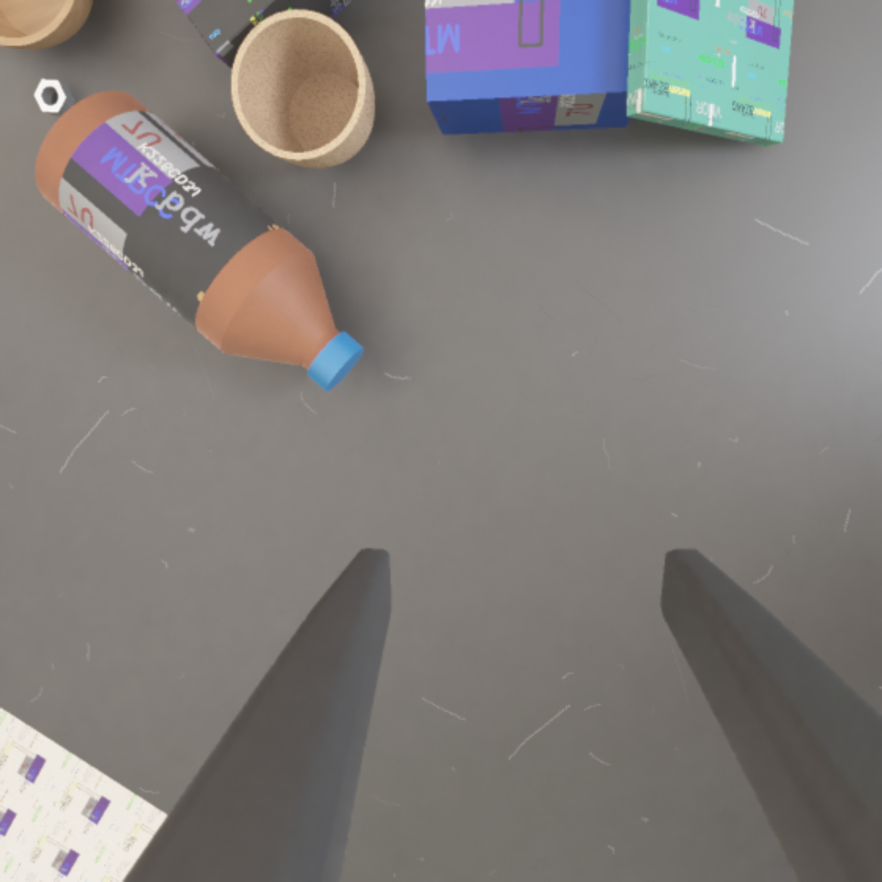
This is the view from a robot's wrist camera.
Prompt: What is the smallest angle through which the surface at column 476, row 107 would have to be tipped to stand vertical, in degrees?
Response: 0

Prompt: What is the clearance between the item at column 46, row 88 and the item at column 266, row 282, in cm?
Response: 4.5

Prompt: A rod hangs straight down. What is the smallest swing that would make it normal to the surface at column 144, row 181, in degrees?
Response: 21

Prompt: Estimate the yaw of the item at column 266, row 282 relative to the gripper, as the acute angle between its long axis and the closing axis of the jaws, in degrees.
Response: 41

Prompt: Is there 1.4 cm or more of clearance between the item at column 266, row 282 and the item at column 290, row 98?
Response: Yes

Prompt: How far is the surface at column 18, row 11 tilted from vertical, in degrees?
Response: 90

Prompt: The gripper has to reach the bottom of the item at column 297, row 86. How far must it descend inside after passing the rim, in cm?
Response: 4.8

